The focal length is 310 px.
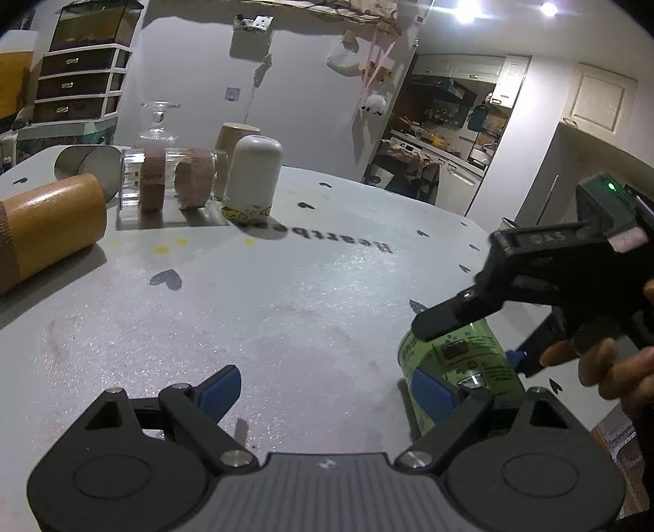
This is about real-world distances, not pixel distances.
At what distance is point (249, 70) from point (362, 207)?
2.850 feet

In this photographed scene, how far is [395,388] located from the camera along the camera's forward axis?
0.219m

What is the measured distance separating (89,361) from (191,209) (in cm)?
24.8

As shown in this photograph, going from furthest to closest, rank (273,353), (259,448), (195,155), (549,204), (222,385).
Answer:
(549,204)
(195,155)
(273,353)
(259,448)
(222,385)

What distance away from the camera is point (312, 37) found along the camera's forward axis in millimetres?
866

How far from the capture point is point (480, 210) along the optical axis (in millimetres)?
1909

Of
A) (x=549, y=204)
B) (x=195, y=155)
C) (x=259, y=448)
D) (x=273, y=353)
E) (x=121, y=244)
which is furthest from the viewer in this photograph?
(x=549, y=204)

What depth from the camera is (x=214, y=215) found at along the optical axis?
349 millimetres

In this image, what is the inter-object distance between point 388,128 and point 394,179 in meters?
2.129

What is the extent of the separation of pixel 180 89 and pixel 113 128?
1.016 feet

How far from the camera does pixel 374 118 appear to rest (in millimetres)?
1147

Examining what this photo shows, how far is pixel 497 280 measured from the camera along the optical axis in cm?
12.8

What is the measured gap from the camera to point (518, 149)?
1.547 metres

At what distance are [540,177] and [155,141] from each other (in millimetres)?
2001

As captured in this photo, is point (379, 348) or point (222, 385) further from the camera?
point (379, 348)

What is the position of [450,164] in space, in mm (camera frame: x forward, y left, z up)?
(2206, -1026, 1107)

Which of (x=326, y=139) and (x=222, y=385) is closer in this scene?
(x=222, y=385)

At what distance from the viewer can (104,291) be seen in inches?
7.67

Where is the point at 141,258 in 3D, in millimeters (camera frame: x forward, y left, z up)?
(241, 168, 36)

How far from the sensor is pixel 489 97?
5.698ft

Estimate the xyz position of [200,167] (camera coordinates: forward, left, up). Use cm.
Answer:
(29.9, 14.1, 14.6)

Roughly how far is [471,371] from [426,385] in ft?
0.162

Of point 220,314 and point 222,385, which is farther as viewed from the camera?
point 220,314
